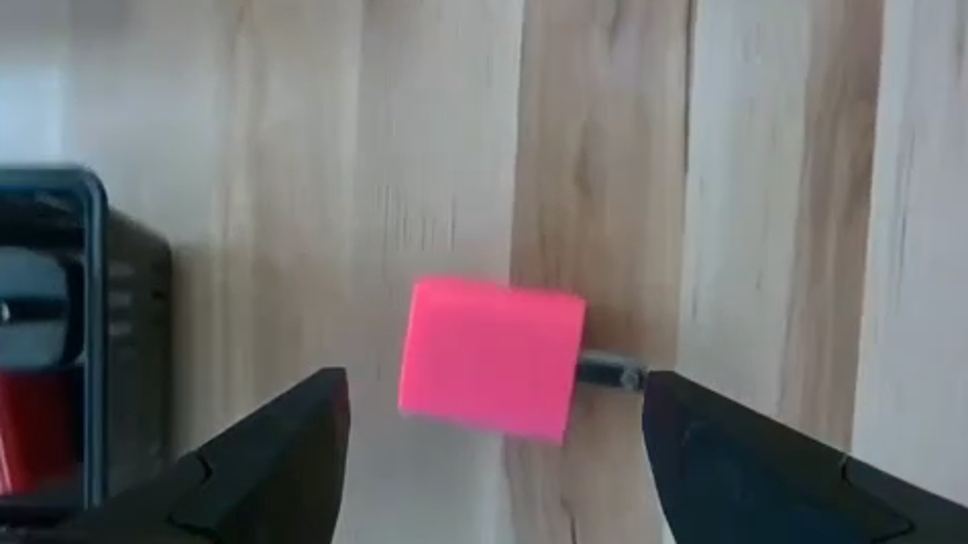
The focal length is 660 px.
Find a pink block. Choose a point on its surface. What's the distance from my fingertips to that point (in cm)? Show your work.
Where the fingertips would meet: at (495, 411), depth ≈ 11.0 cm
Pink block: at (492, 351), depth ≈ 14.8 cm
Ahead = object depth - fingertip depth = 14.8 - 11.0 = 3.8 cm
Right of the fingertips ≈ 0.3 cm
Down from the fingertips ≈ -0.7 cm
Distance = √(ahead² + right² + down²) = √(3.8² + 0.3² + (-0.7)²) = 3.9 cm
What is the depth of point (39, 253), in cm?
16.3
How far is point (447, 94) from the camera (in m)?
0.180
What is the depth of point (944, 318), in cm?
16.2
